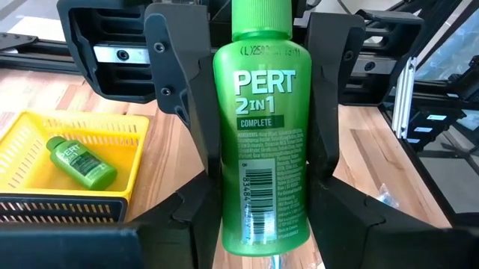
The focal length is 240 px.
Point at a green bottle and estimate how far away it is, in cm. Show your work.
Pixel: (78, 161)
Opposite edges: (70, 175), (89, 150)
Apparent size = sqrt((89 - 70)^2 + (175 - 150)^2) = 31 px
True size ≈ 3.7 cm
Depth = focal length * true size / apparent size = 240 * 3.7 / 31 = 28.6 cm
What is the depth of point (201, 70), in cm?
9.7
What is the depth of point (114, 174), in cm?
30.6
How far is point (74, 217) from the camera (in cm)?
25.7
